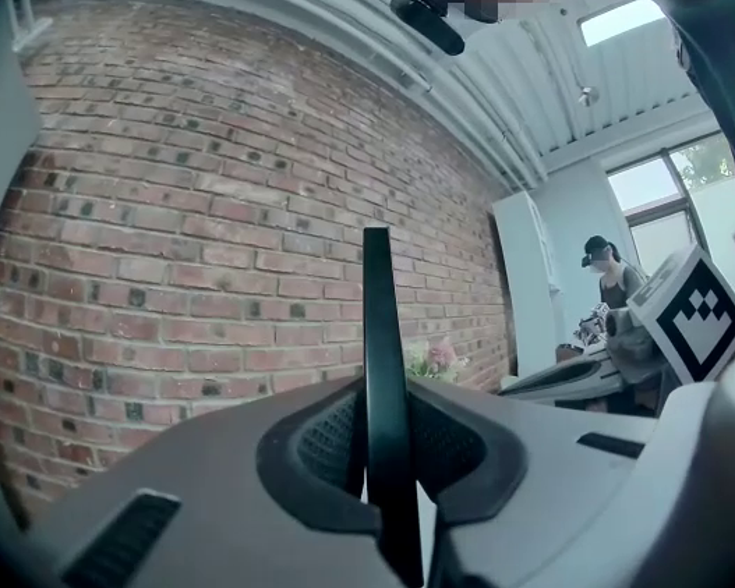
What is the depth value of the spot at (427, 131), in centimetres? 110.0
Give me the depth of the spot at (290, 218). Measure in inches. 21.7
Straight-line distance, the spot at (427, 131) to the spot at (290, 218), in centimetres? 116.2
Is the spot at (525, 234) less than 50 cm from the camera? no
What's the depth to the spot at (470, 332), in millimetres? 987
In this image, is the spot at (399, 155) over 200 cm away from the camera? no
